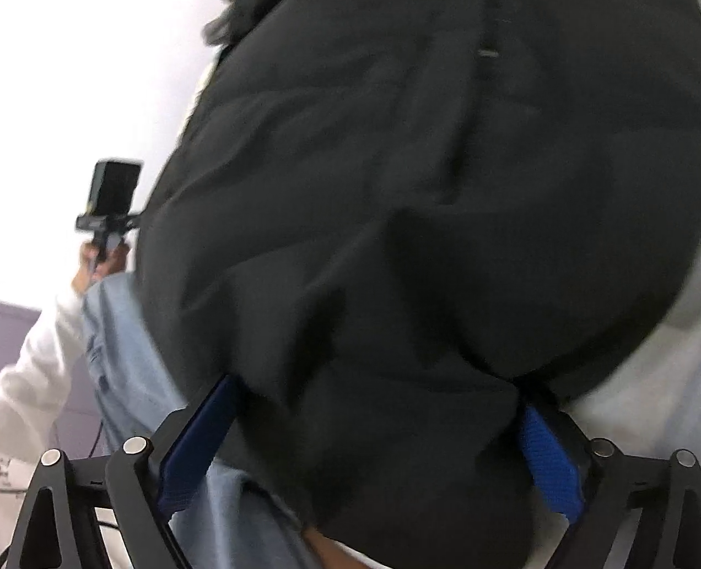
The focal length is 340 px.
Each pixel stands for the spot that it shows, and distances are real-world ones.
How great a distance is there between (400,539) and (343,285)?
0.09 metres

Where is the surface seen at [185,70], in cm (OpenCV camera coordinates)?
(-75.3, -96.0, 116.9)

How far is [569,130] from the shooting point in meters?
0.07

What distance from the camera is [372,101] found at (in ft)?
0.38

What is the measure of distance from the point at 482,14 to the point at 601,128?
0.08 meters

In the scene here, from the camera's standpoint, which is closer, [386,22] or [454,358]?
[454,358]

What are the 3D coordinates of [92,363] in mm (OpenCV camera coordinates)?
(-314, 97, 316)

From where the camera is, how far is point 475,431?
0.09 m

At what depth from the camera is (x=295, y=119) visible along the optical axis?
0.14 metres

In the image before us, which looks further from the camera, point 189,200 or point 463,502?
point 189,200

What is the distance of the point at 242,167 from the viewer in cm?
14.7

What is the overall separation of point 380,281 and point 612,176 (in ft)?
0.22

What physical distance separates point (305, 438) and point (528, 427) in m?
0.07

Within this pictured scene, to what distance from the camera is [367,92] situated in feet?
0.39

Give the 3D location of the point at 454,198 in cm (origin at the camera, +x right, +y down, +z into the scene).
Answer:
(2.9, -2.4, 8.9)

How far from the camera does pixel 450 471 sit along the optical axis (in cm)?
8.7

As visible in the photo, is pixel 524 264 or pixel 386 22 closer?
pixel 524 264

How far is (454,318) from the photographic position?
0.09 meters

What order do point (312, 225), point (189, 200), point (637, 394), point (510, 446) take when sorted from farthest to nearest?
point (189, 200) > point (312, 225) > point (510, 446) > point (637, 394)

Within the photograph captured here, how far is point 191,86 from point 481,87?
1.59m

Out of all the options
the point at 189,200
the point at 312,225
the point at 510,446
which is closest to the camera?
the point at 510,446

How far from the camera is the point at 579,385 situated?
8.4 centimetres

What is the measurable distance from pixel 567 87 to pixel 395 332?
9.0 centimetres
